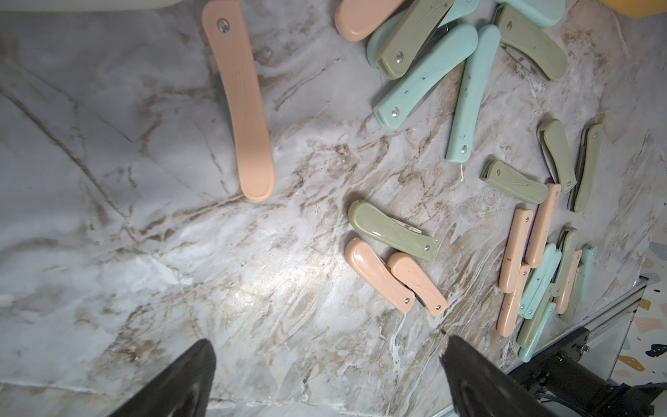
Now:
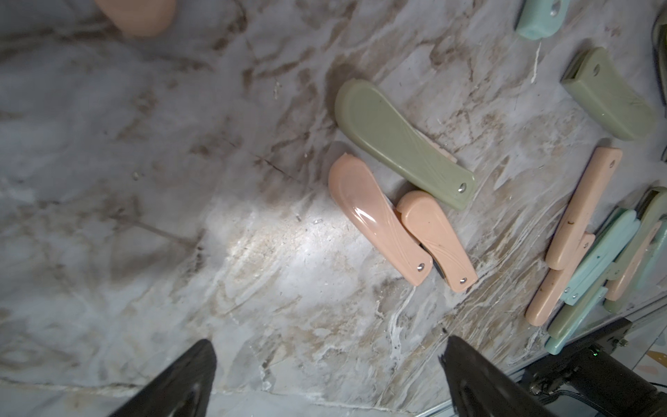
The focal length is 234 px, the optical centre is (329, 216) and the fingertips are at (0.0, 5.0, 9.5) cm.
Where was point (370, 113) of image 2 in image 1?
[368, 217]
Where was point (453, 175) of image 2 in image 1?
[420, 241]
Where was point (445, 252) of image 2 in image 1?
[422, 289]
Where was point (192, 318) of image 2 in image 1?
[261, 347]
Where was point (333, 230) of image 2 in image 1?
[349, 281]
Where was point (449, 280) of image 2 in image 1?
[428, 308]
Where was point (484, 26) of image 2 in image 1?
[427, 160]
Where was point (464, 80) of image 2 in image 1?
[420, 187]
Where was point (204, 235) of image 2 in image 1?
[274, 293]
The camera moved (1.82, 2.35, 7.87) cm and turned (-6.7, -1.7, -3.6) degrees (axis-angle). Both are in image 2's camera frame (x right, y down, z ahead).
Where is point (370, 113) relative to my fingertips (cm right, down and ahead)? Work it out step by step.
Match in image 1: (368, 217)
Lens distortion: small
With the camera's turn undone = (368, 217) rotated by (6.7, 1.7, 3.6) degrees = (376, 192)
Parallax in y = 192 - 113 = 79 px
Pixels from centre = 192 - 216 = -24 px
Depth = (focal length * move down - pixels from centre * move ahead) / parallax = (234 * 2.35 - (-24) * 7.87) / 79 = (549.9 - (-188.88)) / 79 = 738.78 / 79 = 9.4 cm
Right of the camera ~ 1.6 cm
Down from the camera ~ -3.8 cm
From the fingertips = (right, down, depth) - fingertips = (1.6, -3.8, 9.4) - (0.0, 5.0, 9.5) = (1.6, -8.8, -0.1) cm
If I closed now, would that point be between the fingertips? no
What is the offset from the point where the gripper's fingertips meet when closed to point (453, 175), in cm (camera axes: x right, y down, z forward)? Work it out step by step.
Match in image 1: (420, 241)
Lens distortion: small, but non-square pixels can throw off triangulation
Depth ~ 13.1 cm
Right of the camera ~ 6.9 cm
Down from the camera ~ -2.1 cm
From the fingertips = (right, down, depth) - fingertips = (6.9, -2.1, 13.1) - (0.0, 5.0, 9.5) = (6.9, -7.1, 3.6) cm
If I closed now, would that point be between the fingertips? no
